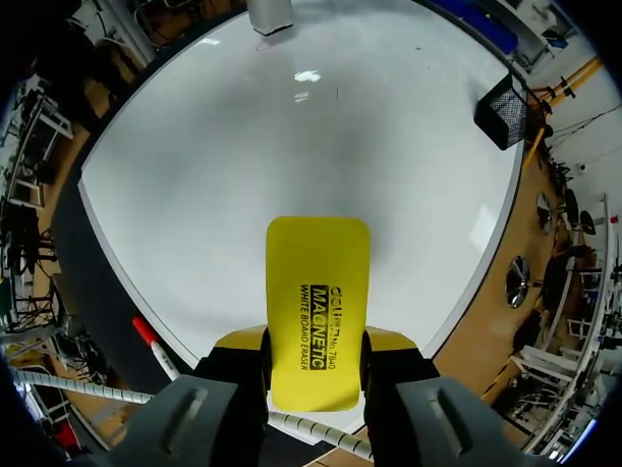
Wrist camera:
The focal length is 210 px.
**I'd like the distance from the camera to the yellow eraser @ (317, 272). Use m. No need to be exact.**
Depth: 0.09 meters.

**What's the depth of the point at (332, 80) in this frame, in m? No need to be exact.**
About 0.22 meters.

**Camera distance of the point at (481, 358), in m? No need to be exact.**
The point at (481, 358) sits about 0.19 meters away.

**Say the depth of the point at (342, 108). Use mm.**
It's 212 millimeters away.

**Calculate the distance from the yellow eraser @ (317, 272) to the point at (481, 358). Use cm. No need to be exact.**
Roughly 30 centimeters.

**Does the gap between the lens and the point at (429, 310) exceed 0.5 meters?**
No

